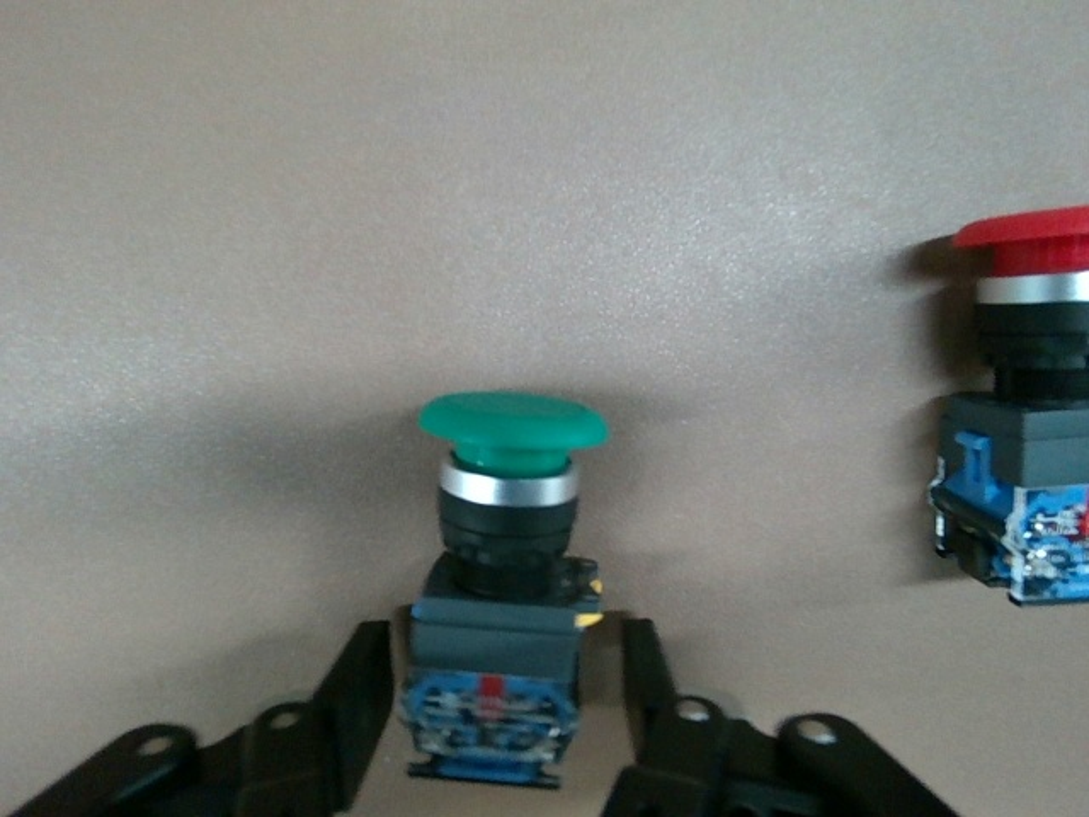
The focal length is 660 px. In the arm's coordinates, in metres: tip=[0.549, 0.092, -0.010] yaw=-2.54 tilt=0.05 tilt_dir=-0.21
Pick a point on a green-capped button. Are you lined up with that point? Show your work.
Green-capped button: at (516, 434)
Going straight down, the gripper lands at: (505, 650)
Error right in the image: about 0.006 m
Error up in the image: about 0.059 m
Image right, in the arm's axes = (cos(yaw), sin(yaw)) = (cos(-2.54), sin(-2.54)) = (-0.824, -0.566)
Image up, in the arm's axes = (-sin(yaw), cos(yaw)) = (0.566, -0.824)
Move = error right * image right + error up * image up = 0.006 * (-0.824, -0.566) + 0.059 * (0.566, -0.824) = (0.028, -0.052) m
Target = tip + move = (0.549, 0.092) + (0.028, -0.052) = (0.577, 0.040) m
Distance to move = sqrt(0.028^2 + (-0.052)^2) = 0.059 m
Lined up (within 0.02 m)? 0.059 >= 0.02, so no
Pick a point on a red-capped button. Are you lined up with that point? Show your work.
Red-capped button: at (1042, 242)
Going straight down, the gripper lands at: (505, 650)
Error right in the image: about 0.106 m
Error up in the image: about 0.094 m
Image right, in the arm's axes = (cos(yaw), sin(yaw)) = (cos(-2.54), sin(-2.54)) = (-0.824, -0.566)
Image up, in the arm's axes = (-sin(yaw), cos(yaw)) = (0.566, -0.824)
Move = error right * image right + error up * image up = 0.106 * (-0.824, -0.566) + 0.094 * (0.566, -0.824) = (-0.034, -0.137) m
Target = tip + move = (0.549, 0.092) + (-0.034, -0.137) = (0.515, -0.045) m
Distance to move = sqrt((-0.034)^2 + (-0.137)^2) = 0.141 m
Lined up (within 0.02 m)? 0.141 >= 0.02, so no
